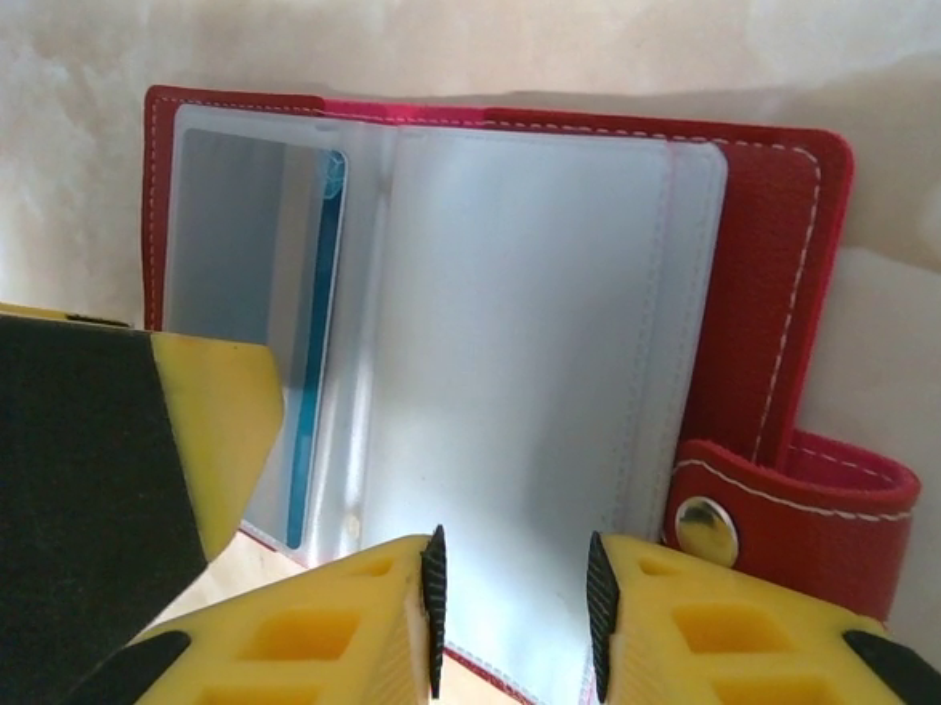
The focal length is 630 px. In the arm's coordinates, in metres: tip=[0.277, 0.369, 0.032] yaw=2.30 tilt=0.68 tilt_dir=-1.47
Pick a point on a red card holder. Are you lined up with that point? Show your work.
Red card holder: pixel (818, 508)
Where the gripper would land if it went straight down: (561, 534)
Error right in the image: about 0.039 m
Error up in the image: about 0.014 m
Image right, in the arm's axes = (cos(yaw), sin(yaw)) = (cos(2.30), sin(2.30)) = (-0.666, 0.746)
Image up, in the arm's axes = (-sin(yaw), cos(yaw)) = (-0.746, -0.666)
Move = error right * image right + error up * image up = 0.039 * (-0.666, 0.746) + 0.014 * (-0.746, -0.666) = (-0.036, 0.020) m
Target = tip + move = (0.277, 0.369) + (-0.036, 0.020) = (0.241, 0.389) m
Length of the move = sqrt((-0.036)^2 + 0.020^2) = 0.041 m
Lined up (within 0.02 m)? 0.041 >= 0.02, so no
